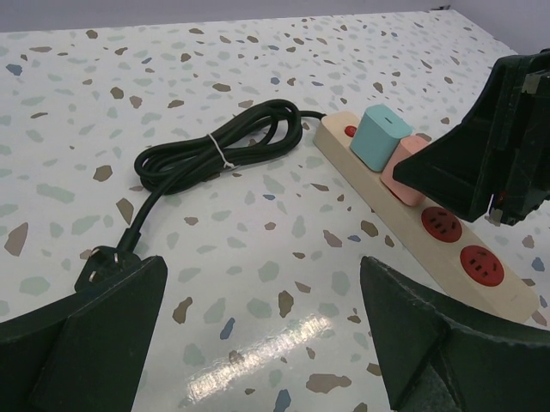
To line up with the gripper, the strip should be shifted sideways, as seen in the image, to the left.
For the pink plug at pixel <394, 184> versus the strip in the camera frame, the vertical direction is up.
compared to the pink plug at pixel <394, 184>, the strip is more to the right in this shot.
In the photo, the teal plug at pixel <381, 137> appears, relative to the strip, more to the left.
The way the teal plug at pixel <381, 137> must go, vertically in the frame, to land at the strip is down.
